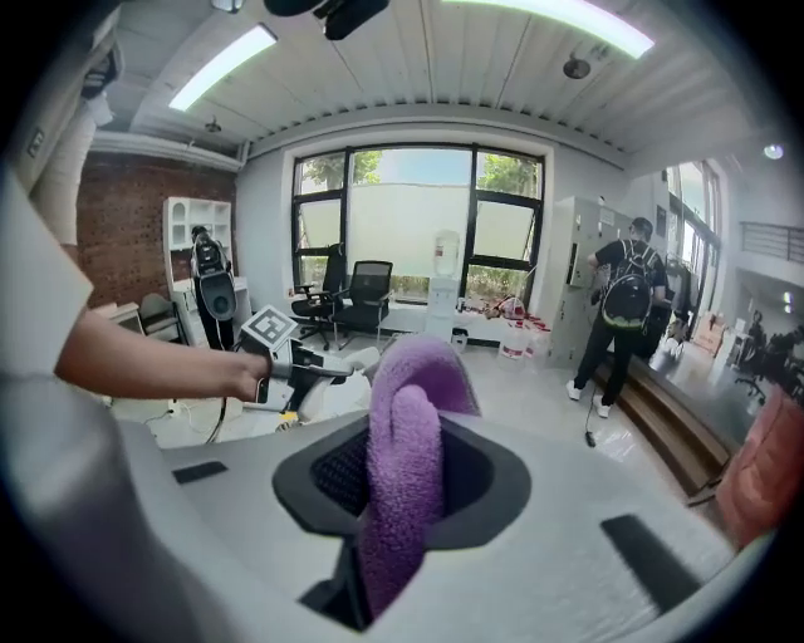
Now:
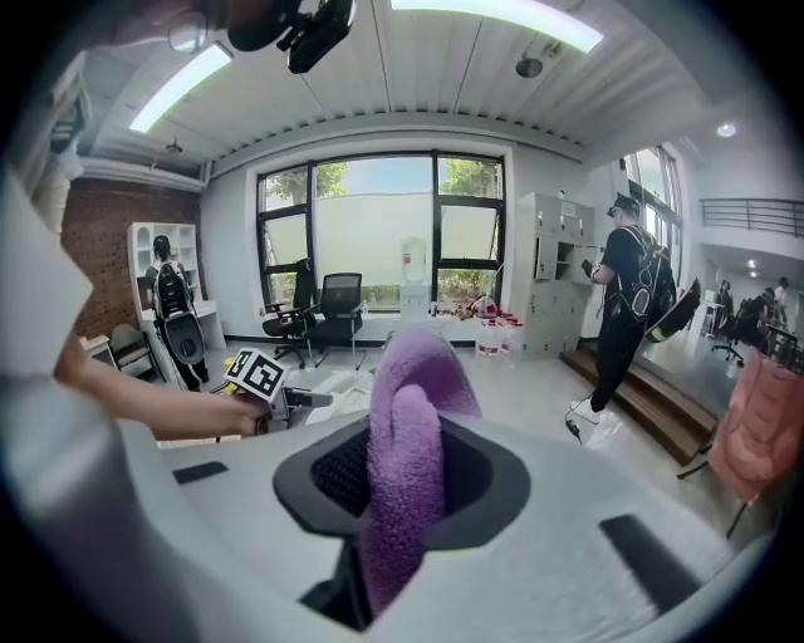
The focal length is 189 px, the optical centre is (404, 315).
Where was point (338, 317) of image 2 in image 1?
[365, 303]
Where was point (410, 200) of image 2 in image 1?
[446, 192]
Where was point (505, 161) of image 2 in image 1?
[546, 161]
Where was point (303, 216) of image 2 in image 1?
[338, 202]
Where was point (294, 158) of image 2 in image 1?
[332, 144]
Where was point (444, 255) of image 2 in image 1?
[476, 251]
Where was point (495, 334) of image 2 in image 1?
[521, 337]
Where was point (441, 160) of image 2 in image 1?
[480, 154]
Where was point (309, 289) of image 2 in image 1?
[339, 274]
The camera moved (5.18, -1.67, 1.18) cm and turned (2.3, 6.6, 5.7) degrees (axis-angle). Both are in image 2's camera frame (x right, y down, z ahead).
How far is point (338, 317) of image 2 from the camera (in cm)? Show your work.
In image 1: (365, 303)
Lens distortion: small
Corrected for the turn = (365, 303) rotated by (-2.3, -6.6, -5.7) degrees = (341, 315)
Shift in x = 341 - 338 = 3 px, too small to triangulate
Depth by eye: about 223.0 cm
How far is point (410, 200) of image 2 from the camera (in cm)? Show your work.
In image 1: (446, 192)
Lens distortion: too large to triangulate
Depth by eye: about 228.2 cm
